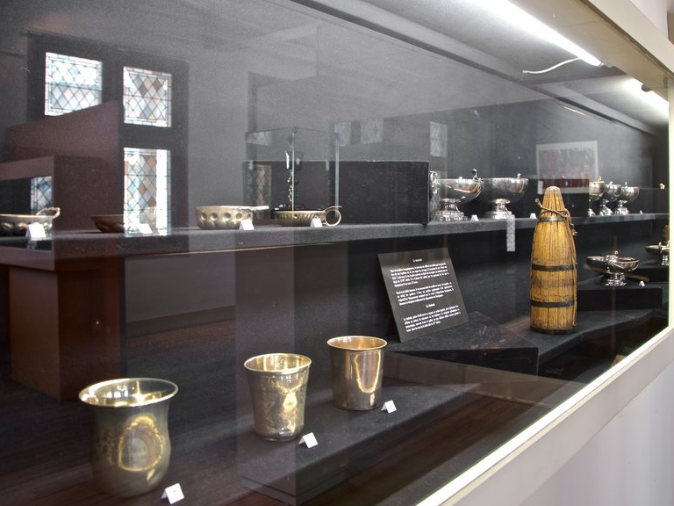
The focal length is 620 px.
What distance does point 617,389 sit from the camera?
3.12 ft

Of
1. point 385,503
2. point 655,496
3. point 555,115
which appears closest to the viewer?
point 385,503

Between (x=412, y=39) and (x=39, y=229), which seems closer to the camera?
(x=39, y=229)

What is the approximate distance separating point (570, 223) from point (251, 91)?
0.73m

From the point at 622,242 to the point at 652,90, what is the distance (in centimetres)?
30

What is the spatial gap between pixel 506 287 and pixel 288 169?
0.50 meters

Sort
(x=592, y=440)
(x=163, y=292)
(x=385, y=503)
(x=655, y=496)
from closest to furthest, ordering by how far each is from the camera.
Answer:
(x=163, y=292) → (x=385, y=503) → (x=592, y=440) → (x=655, y=496)

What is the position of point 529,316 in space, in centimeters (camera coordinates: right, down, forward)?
(32, 10, 101)

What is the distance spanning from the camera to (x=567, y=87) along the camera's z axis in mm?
998

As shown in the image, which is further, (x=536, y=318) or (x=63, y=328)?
(x=536, y=318)

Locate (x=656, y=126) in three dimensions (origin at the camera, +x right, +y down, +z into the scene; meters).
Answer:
(0.64, -0.25, 1.22)

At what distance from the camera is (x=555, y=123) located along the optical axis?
98cm

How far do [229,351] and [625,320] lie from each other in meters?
0.86

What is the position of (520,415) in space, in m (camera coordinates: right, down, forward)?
(0.23, 0.20, 0.78)

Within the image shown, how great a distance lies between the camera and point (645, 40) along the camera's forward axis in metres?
1.00

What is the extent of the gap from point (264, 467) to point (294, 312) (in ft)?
0.54

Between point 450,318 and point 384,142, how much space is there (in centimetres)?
28

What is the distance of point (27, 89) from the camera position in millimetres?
374

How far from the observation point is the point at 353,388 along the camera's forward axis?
688 mm

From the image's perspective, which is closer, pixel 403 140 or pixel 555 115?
pixel 403 140

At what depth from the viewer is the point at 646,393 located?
2007mm

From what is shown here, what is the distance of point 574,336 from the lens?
1.00 meters

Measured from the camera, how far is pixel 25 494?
0.38 m
